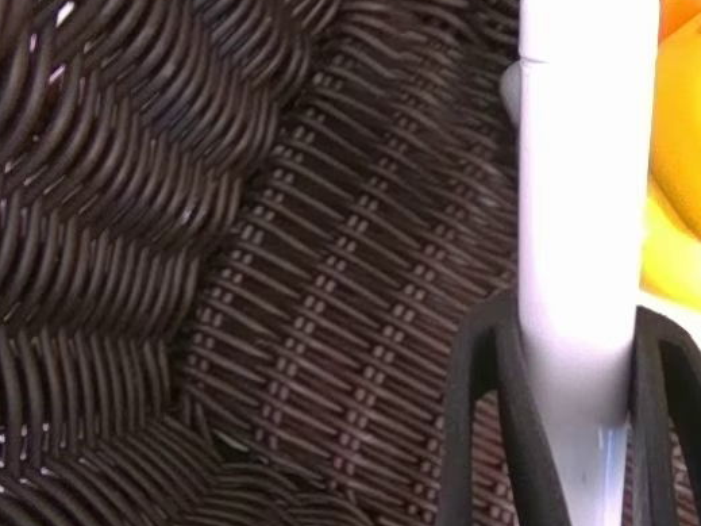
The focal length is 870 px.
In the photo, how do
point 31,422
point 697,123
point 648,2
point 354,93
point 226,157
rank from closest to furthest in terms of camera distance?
point 648,2, point 697,123, point 31,422, point 226,157, point 354,93

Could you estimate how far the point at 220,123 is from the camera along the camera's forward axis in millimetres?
208

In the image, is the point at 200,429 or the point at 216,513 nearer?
the point at 216,513

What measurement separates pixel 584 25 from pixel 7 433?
12.0 centimetres

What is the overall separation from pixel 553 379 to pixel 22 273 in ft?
0.318

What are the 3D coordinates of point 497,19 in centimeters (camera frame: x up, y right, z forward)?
(6.4, 4.0, 23.5)

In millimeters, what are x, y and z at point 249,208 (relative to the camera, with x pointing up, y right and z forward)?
(13, -24, 229)

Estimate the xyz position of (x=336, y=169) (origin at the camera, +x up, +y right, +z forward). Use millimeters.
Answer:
(24, -2, 232)

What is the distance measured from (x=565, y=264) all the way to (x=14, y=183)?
0.303 feet

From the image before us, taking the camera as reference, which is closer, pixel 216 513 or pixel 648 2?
pixel 648 2

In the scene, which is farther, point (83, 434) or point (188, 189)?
point (188, 189)

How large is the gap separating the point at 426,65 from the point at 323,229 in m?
0.053

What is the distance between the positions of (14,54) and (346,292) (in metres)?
0.105

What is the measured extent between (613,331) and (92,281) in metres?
0.113

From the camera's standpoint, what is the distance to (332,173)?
232 mm

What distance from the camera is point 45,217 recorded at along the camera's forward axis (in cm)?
16.4

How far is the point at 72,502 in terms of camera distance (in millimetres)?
162

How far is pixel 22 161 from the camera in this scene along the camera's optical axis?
153 millimetres

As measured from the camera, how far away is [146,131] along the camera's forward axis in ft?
0.605

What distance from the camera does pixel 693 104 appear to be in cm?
13.2

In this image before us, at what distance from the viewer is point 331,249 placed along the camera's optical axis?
0.228 meters

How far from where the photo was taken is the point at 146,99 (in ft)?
0.587

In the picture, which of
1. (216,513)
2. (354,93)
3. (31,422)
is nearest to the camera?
(31,422)
